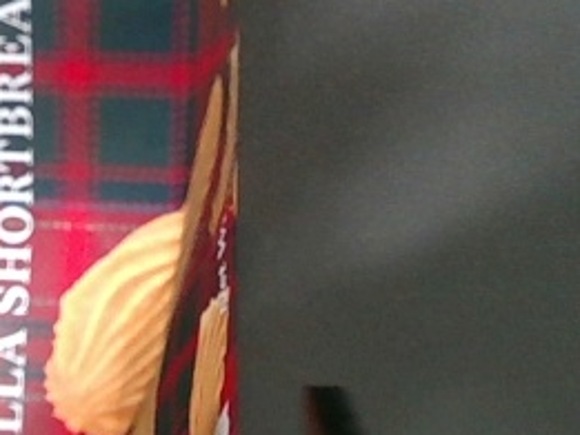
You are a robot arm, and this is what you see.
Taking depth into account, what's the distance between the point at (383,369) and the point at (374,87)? Roughly 6.5 centimetres
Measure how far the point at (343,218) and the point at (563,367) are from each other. Roughly 6.1 centimetres
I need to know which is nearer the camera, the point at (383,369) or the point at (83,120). The point at (83,120)
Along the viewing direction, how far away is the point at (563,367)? Roughly 20.7 centimetres
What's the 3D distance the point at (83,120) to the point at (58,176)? Roughly 0.6 centimetres
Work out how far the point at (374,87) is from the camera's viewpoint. Roughly 18.7 centimetres
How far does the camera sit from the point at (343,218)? Roughly 19.5 centimetres
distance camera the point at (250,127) Roughly 18.8 centimetres
